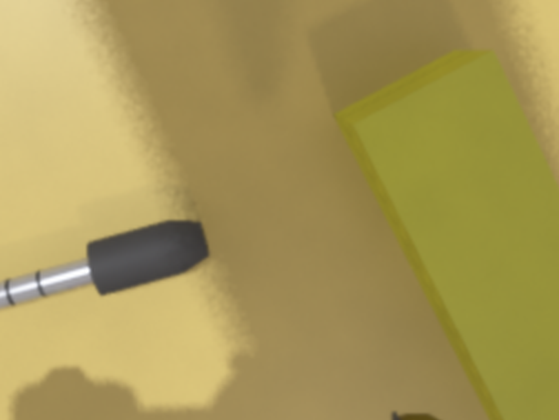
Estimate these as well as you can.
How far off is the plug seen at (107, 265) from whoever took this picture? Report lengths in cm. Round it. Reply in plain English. The scene depth at the plug seen at (107, 265) is 16 cm.
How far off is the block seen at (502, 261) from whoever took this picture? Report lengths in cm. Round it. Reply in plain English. The scene depth at the block seen at (502, 261) is 16 cm.
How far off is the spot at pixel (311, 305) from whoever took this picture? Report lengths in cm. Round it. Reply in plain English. The scene depth at the spot at pixel (311, 305) is 18 cm.
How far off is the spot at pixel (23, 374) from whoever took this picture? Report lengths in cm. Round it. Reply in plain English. The scene depth at the spot at pixel (23, 374) is 18 cm.
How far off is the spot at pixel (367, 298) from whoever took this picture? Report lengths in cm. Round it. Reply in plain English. The scene depth at the spot at pixel (367, 298) is 18 cm.
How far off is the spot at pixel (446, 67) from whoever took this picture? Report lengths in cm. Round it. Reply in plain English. The scene depth at the spot at pixel (446, 67) is 16 cm.
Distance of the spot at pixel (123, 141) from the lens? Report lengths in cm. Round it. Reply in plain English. The spot at pixel (123, 141) appears at a camera distance of 17 cm.
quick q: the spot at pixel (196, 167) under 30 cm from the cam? yes
